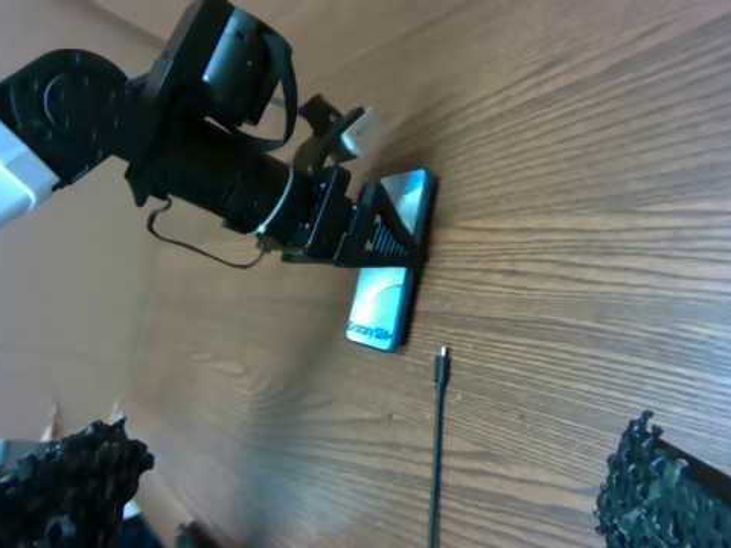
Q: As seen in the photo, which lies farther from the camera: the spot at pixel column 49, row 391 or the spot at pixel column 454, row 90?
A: The spot at pixel column 49, row 391, by depth.
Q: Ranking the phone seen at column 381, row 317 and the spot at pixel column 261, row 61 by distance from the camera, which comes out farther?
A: The phone seen at column 381, row 317 is farther.
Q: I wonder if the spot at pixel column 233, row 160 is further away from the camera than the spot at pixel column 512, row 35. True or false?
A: False
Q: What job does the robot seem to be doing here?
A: Handling a phone, perhaps to plug in a cable.
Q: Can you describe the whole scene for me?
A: A black robotic arm comes in from the upper left and its gripper is at a phone with a lit, pale blue screen on a brown wood-grain surface. A thin black cable with a metal-tipped plug lies below the phone. Dark, bumpy-textured gripper fingers show at the bottom left and bottom right edges.
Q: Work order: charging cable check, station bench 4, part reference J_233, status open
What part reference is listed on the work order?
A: The part reference is J_233.
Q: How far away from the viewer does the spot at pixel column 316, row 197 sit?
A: That's 35.7 centimetres.
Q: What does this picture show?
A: A black robot arm is reaching over a phone on a wood-grain table, with a black cable lying nearby.
